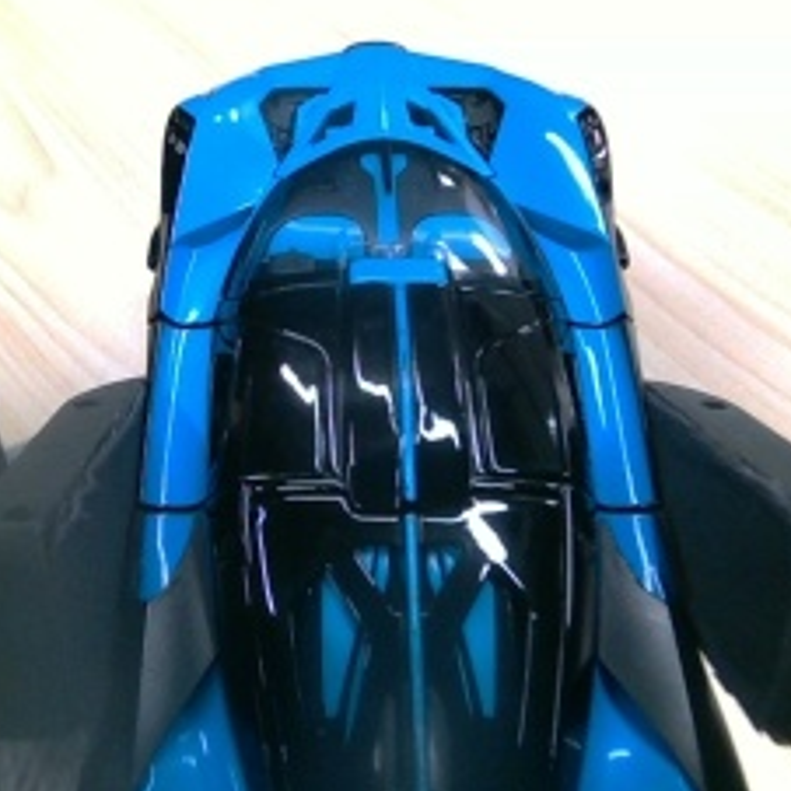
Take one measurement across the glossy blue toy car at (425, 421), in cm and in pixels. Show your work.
Real span: about 5.4 cm
Endpoints: (148, 421), (642, 421)
Span in pixels = 642 - 148 = 494 px
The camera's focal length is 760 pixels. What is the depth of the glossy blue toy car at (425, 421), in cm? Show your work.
Depth = focal length * real span / span in pixels = 760 * 5.4 / 494 = 8.3 cm
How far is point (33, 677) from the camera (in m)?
0.06
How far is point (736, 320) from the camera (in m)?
0.21
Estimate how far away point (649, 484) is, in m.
0.08
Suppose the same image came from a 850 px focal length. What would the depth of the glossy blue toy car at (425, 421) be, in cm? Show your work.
Depth = focal length * real span / span in pixels = 850 * 5.4 / 494 = 9.3 cm
